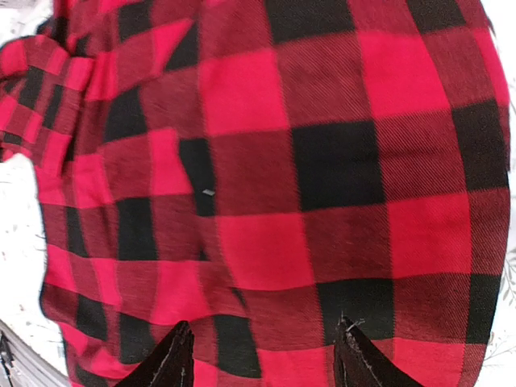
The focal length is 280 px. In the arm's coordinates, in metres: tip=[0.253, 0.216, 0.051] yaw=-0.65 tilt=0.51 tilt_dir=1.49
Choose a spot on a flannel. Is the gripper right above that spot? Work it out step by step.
Flannel: pixel (266, 178)
Going straight down, the gripper lands at: (283, 298)
Gap right in the picture ≈ -0.006 m
Gap up in the picture ≈ 0.057 m
Picture right, in the arm's axes = (cos(yaw), sin(yaw)) = (cos(-0.65), sin(-0.65)) = (0.796, -0.605)
Picture up, in the arm's axes = (-sin(yaw), cos(yaw)) = (0.605, 0.796)
Move = gap right × picture right + gap up × picture up = -0.006 × (0.796, -0.605) + 0.057 × (0.605, 0.796) = (0.030, 0.049) m
New position = tip + move = (0.253, 0.216) + (0.030, 0.049) = (0.283, 0.265) m
Distance to move = √(0.030² + 0.049²) = 0.057 m
Lined up (within 0.02 m)? 0.057 ≥ 0.02, so no
